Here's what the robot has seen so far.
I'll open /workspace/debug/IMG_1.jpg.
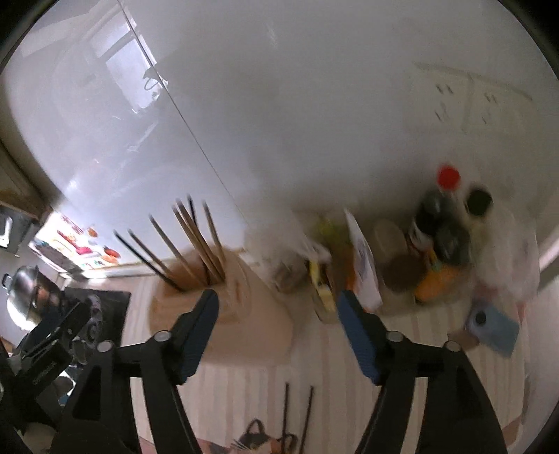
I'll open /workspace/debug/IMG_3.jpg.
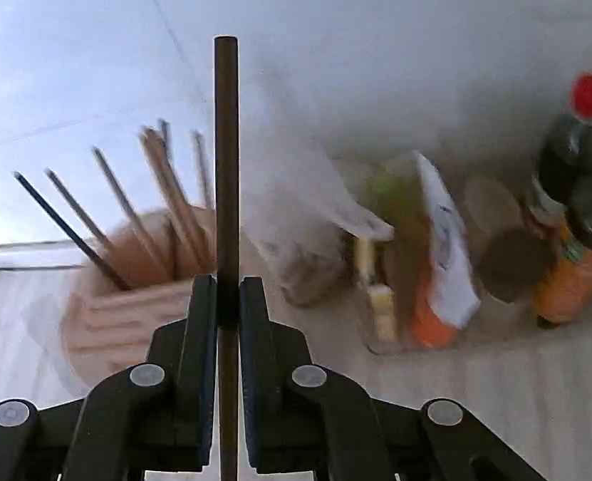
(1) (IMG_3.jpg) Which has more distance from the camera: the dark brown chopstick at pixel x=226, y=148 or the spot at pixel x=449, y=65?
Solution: The spot at pixel x=449, y=65
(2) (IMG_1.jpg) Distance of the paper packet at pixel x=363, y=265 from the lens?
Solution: Approximately 239 millimeters
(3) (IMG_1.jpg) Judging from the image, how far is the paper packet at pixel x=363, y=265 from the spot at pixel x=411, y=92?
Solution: Approximately 217 millimeters
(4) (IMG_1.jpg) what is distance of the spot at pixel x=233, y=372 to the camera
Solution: Approximately 356 millimeters
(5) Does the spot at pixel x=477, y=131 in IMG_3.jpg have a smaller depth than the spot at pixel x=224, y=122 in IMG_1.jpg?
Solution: No
